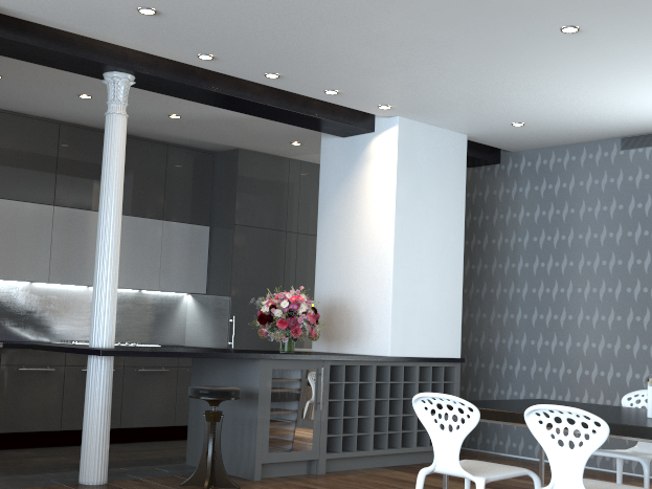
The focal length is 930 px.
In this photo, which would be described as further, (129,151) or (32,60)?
(129,151)

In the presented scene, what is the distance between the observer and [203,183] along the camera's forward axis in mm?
9847

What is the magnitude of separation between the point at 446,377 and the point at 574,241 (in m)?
1.75

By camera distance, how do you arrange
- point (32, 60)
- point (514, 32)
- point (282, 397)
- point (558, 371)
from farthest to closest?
1. point (558, 371)
2. point (282, 397)
3. point (32, 60)
4. point (514, 32)

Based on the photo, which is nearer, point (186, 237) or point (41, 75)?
point (41, 75)

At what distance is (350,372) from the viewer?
7.69 m

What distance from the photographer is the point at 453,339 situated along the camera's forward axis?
8377mm

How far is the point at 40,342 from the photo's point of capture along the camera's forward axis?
8.46m

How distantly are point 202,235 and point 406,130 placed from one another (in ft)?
9.20

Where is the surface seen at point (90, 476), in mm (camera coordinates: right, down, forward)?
(-1619, 1597, 6360)

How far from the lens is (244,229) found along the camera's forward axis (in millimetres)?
9664

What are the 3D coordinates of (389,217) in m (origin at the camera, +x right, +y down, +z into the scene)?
(0.55, -0.23, 7.96)

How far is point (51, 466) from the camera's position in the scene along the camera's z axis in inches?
279

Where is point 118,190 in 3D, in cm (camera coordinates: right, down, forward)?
(-147, -39, 660)

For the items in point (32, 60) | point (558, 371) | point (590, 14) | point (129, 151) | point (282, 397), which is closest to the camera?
point (590, 14)

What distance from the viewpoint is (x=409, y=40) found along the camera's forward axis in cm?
596

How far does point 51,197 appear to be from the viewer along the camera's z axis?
8673 millimetres

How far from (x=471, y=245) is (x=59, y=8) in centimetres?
524

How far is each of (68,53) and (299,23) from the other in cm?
165

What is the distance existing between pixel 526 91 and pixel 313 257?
12.7ft

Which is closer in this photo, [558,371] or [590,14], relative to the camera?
[590,14]

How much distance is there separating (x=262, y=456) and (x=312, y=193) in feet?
13.3

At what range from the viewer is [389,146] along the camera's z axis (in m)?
8.05
